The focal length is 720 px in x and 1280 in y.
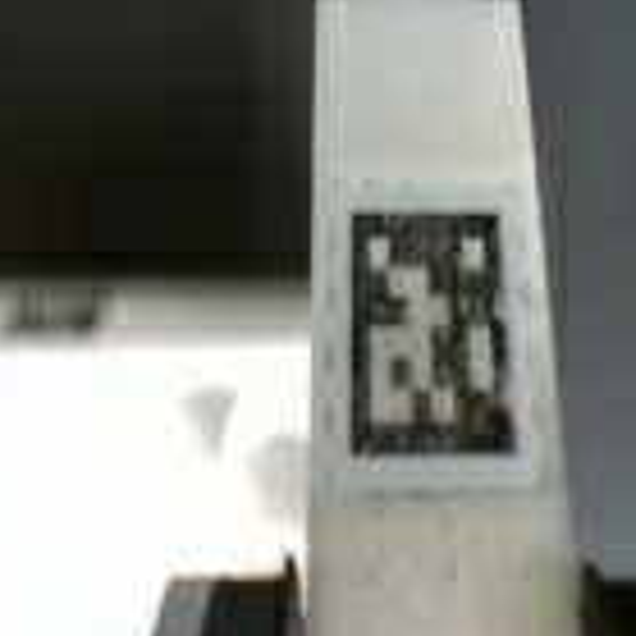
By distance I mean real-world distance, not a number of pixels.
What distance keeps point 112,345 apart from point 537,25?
0.410ft

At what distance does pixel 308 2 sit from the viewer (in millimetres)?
195

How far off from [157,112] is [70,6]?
2.6 centimetres

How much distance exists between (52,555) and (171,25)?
0.292 ft

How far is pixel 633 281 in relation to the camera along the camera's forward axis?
210 millimetres

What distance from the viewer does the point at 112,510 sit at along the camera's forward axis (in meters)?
0.209

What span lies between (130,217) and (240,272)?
3.0 centimetres

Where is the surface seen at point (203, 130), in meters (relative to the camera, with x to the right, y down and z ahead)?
(-0.031, -0.029, 0.200)

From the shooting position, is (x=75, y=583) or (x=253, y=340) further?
(x=75, y=583)

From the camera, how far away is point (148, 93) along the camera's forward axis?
0.198m

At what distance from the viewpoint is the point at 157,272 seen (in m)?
0.205

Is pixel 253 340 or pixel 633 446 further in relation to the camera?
pixel 633 446

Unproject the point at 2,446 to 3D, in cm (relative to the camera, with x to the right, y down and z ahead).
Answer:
(-8.4, 1.9, 20.5)

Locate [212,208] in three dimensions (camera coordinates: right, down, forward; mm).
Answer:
(-29, -17, 204)

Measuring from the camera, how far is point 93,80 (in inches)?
7.77

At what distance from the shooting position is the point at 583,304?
21.0 centimetres

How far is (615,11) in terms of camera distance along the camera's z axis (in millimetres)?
197

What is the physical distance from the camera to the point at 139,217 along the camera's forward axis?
20.3 centimetres

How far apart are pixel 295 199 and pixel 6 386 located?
0.262ft
